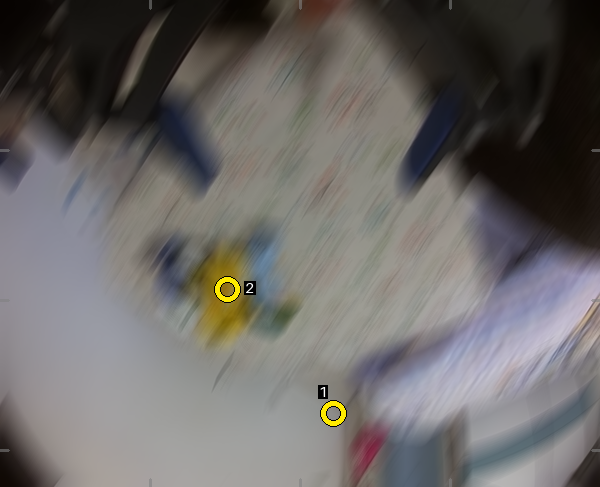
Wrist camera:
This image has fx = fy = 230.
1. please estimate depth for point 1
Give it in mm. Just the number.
1591
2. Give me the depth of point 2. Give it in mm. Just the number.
327
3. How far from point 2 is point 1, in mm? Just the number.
1852
